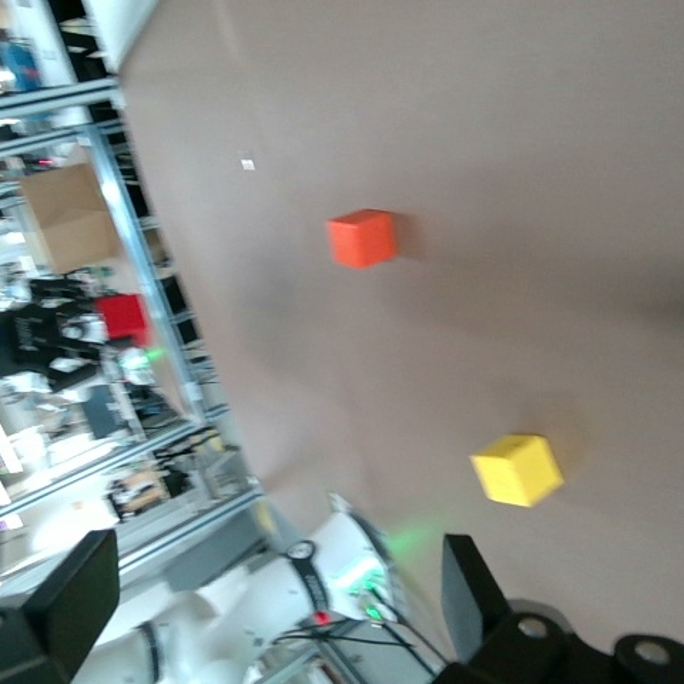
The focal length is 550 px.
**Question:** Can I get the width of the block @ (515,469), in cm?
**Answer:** 7.1

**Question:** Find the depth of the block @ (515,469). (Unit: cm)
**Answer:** 48.6

